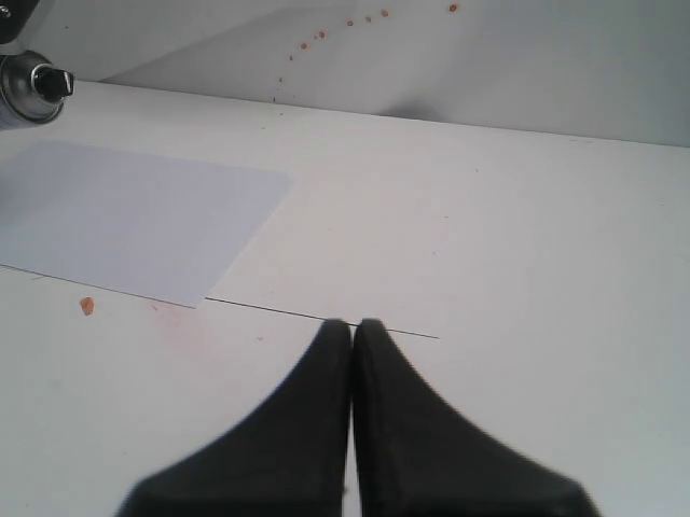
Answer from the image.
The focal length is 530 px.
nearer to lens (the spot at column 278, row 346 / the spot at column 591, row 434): spot at column 591, row 434
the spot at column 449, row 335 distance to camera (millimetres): 366
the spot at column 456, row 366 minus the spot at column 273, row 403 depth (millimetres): 264
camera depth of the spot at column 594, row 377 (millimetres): 339
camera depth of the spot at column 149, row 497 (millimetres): 52
